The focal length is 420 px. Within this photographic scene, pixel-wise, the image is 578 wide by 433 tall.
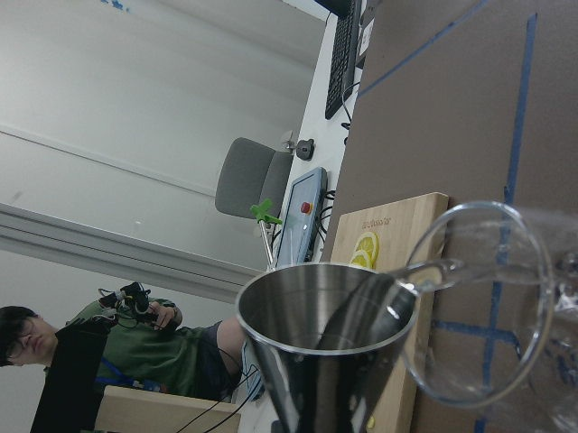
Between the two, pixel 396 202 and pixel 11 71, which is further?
pixel 11 71

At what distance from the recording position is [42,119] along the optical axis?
240.0 centimetres

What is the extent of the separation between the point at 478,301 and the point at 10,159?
262.2 cm

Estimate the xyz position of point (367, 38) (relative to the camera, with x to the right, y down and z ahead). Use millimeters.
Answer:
(175, -408, 948)

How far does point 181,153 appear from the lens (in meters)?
2.62

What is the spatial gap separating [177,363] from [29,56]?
203.1 centimetres

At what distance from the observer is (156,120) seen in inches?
102.15

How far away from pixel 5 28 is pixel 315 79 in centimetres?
202.6

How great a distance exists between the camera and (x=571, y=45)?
0.36 metres

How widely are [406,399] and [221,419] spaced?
0.96 meters

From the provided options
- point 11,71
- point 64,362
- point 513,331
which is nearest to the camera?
point 513,331

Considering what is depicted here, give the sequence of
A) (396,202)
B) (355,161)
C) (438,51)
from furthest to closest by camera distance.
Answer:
(355,161), (438,51), (396,202)

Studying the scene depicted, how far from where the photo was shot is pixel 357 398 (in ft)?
0.55

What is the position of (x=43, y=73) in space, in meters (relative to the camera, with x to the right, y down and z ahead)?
(-1.427, -0.847, 2.432)

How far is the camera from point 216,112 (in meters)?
2.72

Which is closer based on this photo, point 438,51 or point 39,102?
point 438,51

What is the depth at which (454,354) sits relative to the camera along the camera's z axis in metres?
0.39

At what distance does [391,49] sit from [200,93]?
2182 mm

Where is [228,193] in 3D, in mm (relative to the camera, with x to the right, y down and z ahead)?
(-338, -141, 2316)

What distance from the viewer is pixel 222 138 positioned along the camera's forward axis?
8.898ft

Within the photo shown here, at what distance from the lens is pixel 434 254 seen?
442mm

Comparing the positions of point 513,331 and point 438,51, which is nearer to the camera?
point 513,331

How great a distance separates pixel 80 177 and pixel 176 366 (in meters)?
1.41
